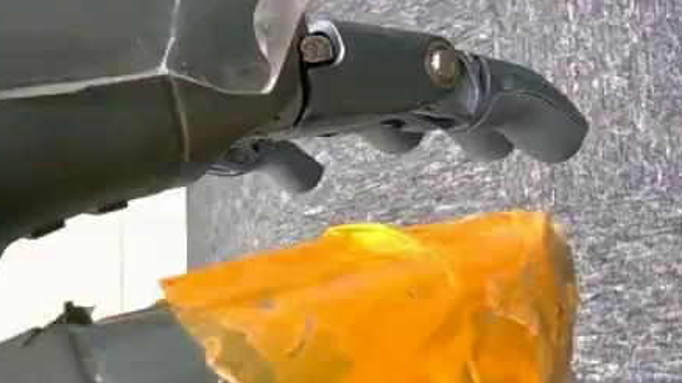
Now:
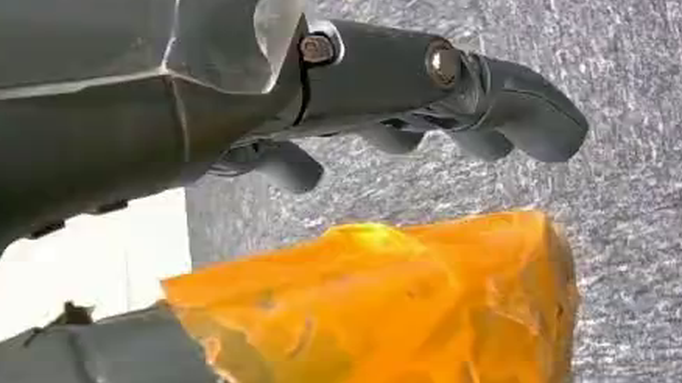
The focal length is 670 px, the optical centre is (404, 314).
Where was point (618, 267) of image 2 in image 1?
[614, 286]
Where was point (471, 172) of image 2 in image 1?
[475, 176]
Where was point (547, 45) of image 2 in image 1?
[562, 57]
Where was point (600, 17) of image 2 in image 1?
[617, 34]
